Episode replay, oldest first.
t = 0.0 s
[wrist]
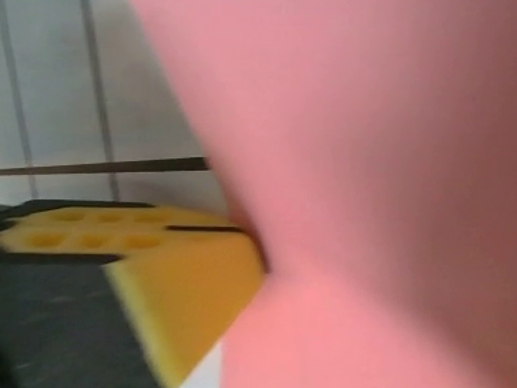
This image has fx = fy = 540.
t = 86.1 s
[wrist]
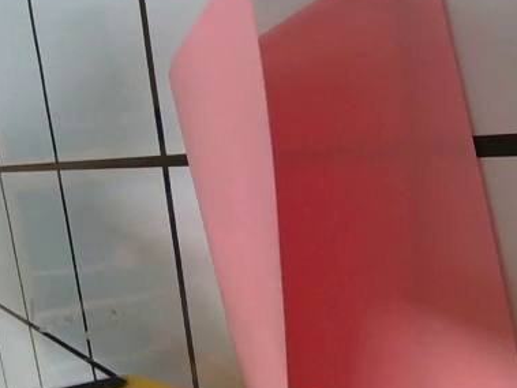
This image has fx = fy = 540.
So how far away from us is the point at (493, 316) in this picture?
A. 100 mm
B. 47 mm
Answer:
A
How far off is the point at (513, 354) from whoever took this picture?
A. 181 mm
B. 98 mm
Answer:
B
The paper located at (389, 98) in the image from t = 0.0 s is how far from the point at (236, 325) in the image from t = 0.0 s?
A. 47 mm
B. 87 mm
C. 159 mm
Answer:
B
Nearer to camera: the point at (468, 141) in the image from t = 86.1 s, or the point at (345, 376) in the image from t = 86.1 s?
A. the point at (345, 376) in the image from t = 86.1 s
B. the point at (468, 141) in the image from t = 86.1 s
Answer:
B
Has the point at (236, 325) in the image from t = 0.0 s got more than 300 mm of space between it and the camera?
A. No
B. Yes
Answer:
A
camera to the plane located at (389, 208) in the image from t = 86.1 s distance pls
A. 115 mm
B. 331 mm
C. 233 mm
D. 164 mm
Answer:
A
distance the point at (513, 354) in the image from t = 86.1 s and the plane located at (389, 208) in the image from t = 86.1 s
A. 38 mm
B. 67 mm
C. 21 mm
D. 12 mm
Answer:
A
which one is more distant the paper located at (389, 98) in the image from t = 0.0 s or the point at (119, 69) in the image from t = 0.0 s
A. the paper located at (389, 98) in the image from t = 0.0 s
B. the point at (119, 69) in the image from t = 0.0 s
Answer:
B
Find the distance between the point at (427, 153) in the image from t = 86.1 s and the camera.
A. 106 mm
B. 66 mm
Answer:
A
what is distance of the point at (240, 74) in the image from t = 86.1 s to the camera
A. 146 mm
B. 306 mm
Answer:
A
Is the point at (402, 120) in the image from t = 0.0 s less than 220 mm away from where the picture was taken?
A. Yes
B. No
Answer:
A
